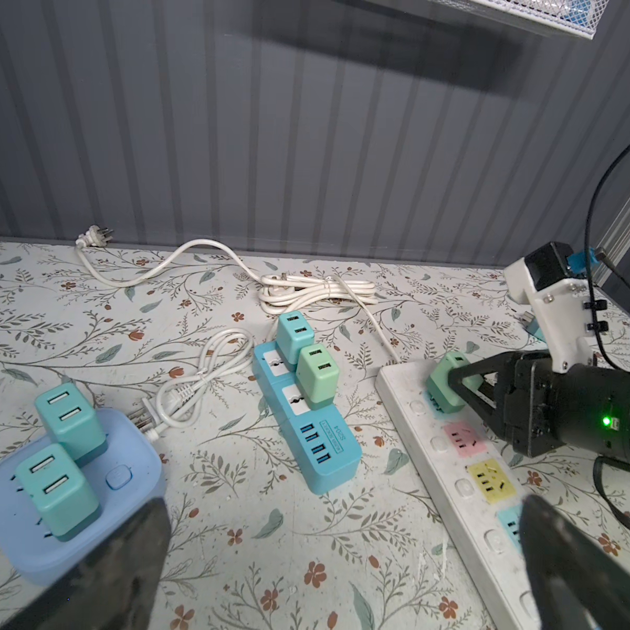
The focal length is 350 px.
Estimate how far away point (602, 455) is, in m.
0.24
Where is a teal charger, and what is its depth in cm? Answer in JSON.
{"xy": [65, 410], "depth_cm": 24.9}
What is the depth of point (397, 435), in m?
0.38
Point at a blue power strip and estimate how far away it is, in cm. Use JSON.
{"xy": [324, 444], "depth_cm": 32.1}
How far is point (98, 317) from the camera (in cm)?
42.2
